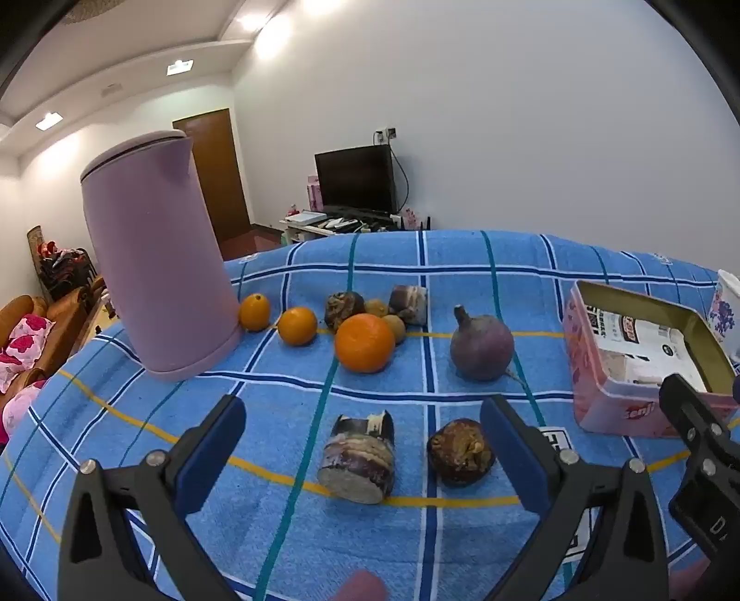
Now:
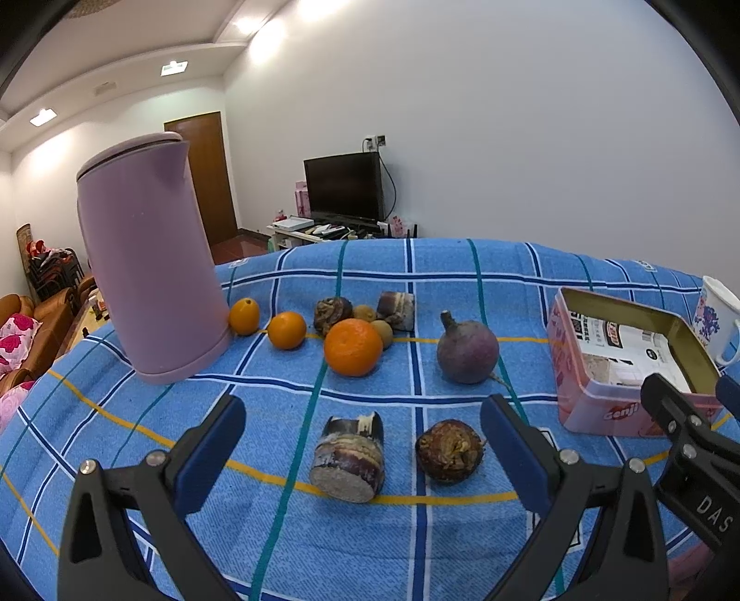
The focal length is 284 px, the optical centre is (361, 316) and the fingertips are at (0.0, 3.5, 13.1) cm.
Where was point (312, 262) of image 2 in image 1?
[323, 256]
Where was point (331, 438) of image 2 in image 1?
[340, 439]
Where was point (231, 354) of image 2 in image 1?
[241, 351]
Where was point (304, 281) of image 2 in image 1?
[315, 276]
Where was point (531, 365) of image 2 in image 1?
[547, 361]
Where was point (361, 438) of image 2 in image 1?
[370, 439]
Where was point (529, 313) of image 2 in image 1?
[545, 307]
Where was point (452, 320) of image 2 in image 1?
[465, 315]
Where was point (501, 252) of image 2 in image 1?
[516, 244]
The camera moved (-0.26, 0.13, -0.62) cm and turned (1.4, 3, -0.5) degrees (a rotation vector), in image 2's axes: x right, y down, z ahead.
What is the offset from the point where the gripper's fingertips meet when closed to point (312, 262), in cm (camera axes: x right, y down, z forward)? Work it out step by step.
In image 1: (323, 256)
Lens distortion: small
With the camera's turn undone = (323, 256) rotated by (-1.4, -3, 0.5) degrees = (308, 262)
Shift in x = 308 − 312 = -4 px, too small to triangulate
Estimated depth ≈ 33.0 cm
Right of the camera ≈ -5.8 cm
Down from the camera ≈ -6.4 cm
From the fingertips = (right, down, depth) − fingertips = (-5.8, -6.4, 33.0) − (0.0, 3.5, 13.1) = (-5.8, -9.9, 19.9) cm
Would the fingertips close on that exact spot? no
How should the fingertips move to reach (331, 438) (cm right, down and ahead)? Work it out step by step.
In image 1: (340, 439)
Lens distortion: too large to triangulate
Estimated depth ≈ 14.4 cm
Right of the camera ≈ -1.6 cm
Down from the camera ≈ 6.7 cm
From the fingertips = (right, down, depth) − fingertips = (-1.6, 6.7, 14.4) − (0.0, 3.5, 13.1) = (-1.6, 3.2, 1.3) cm
Would the fingertips close on that exact spot? no
